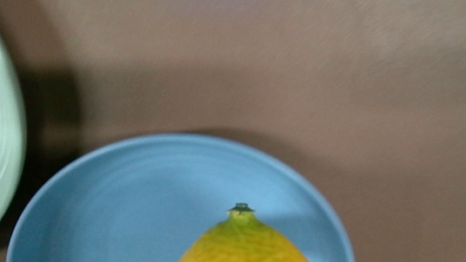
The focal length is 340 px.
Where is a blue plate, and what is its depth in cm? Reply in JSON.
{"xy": [98, 239], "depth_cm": 19.7}
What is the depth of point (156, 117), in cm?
18.6
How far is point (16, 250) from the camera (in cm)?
17.8
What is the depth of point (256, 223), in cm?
11.4
